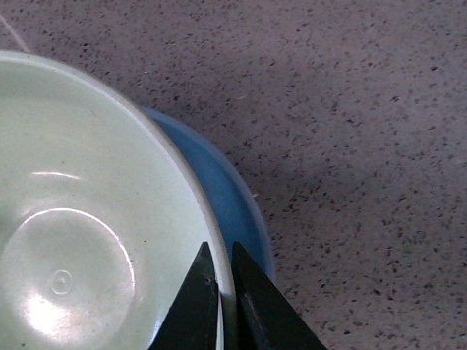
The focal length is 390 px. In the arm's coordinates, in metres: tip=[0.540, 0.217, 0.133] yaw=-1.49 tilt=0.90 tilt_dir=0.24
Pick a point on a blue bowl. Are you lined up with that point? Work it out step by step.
Blue bowl: at (239, 216)
Spot straight below the gripper: (208, 253)
Gap right in the image: about 0.007 m
Gap up in the image: about 0.023 m
Image right, in the arm's axes = (cos(yaw), sin(yaw)) = (cos(-1.49), sin(-1.49)) = (0.081, -0.997)
Image up, in the arm's axes = (-sin(yaw), cos(yaw)) = (0.997, 0.081)
Move = gap right * image right + gap up * image up = 0.007 * (0.081, -0.997) + 0.023 * (0.997, 0.081) = (0.023, -0.005) m
New position = tip + move = (0.540, 0.217) + (0.023, -0.005) = (0.563, 0.212) m
Distance to move = sqrt(0.023^2 + (-0.005)^2) = 0.024 m
Lined up (within 0.02 m)? 0.024 >= 0.02, so no
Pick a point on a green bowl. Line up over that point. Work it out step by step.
Green bowl: at (37, 221)
Spot straight below the gripper: (208, 253)
Gap right in the image: about -0.064 m
Gap up in the image: about 0.015 m
Image right, in the arm's axes = (cos(yaw), sin(yaw)) = (cos(-1.49), sin(-1.49)) = (0.081, -0.997)
Image up, in the arm's axes = (-sin(yaw), cos(yaw)) = (0.997, 0.081)
Move = gap right * image right + gap up * image up = -0.064 * (0.081, -0.997) + 0.015 * (0.997, 0.081) = (0.010, 0.065) m
New position = tip + move = (0.540, 0.217) + (0.010, 0.065) = (0.550, 0.282) m
Distance to move = sqrt(0.010^2 + 0.065^2) = 0.066 m
Lined up before moving (within 0.02 m)? 0.066 >= 0.02, so no
